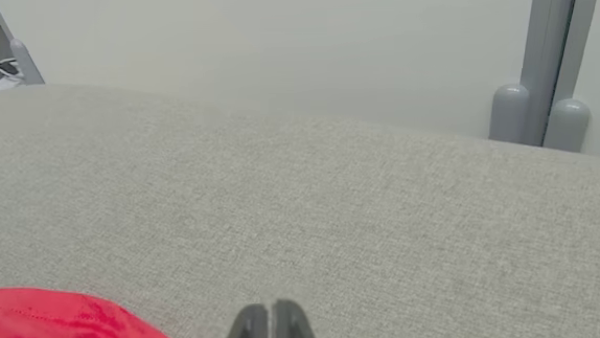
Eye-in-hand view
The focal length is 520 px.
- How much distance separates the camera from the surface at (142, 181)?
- I'd estimate 36.5cm.
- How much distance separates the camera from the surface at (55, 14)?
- I'd estimate 98.7cm.
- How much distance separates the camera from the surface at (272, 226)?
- I'd estimate 30.2cm.
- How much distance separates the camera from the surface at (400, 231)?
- I'd estimate 28.6cm.
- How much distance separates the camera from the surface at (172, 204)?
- I'd estimate 33.4cm.
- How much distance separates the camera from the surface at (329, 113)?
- I'd estimate 80.2cm.
